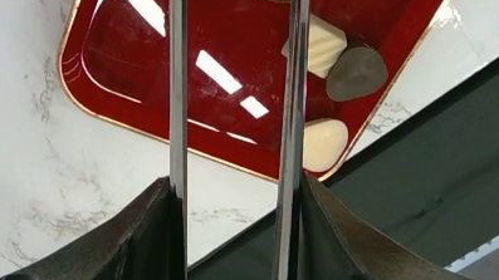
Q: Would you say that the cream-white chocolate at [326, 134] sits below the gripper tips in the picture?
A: no
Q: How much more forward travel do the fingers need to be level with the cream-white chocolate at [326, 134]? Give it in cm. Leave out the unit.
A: 9.2
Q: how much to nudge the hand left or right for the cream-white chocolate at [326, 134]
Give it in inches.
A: right by 2.0
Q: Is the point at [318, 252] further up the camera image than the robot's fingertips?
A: no
